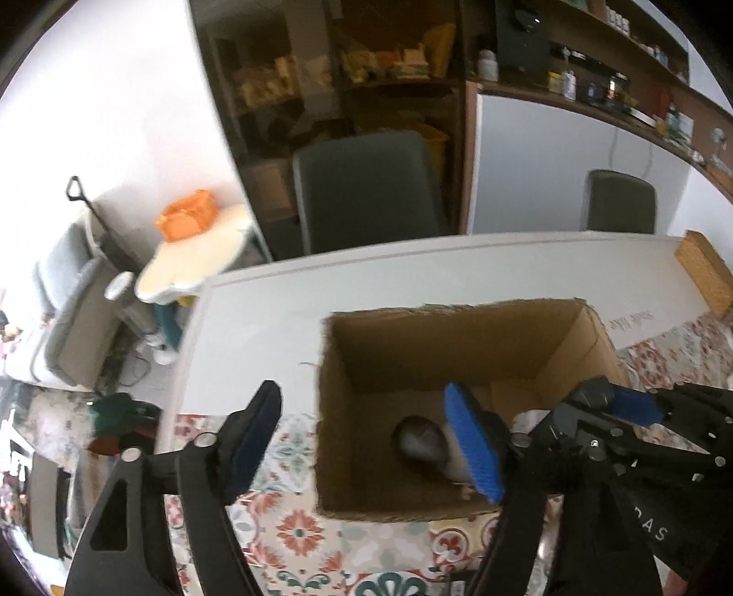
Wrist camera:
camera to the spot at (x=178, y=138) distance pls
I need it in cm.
It's about 96.3 cm away.
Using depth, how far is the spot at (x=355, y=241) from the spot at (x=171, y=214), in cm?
Estimated: 107.8 cm.
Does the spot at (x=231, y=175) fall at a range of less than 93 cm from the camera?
no
